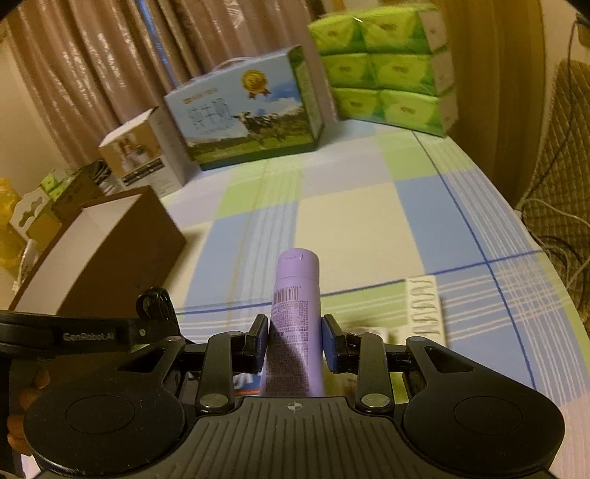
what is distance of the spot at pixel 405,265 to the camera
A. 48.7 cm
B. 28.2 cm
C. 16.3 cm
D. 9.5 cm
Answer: B
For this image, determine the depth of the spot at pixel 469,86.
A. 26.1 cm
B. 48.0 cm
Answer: B
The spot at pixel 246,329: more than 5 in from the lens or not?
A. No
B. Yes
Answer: B
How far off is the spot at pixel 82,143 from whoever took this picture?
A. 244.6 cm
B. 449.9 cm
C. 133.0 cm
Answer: C
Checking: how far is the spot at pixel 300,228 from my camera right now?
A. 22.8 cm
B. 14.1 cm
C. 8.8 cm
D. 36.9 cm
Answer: D
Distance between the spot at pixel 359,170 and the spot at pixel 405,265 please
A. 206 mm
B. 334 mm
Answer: A
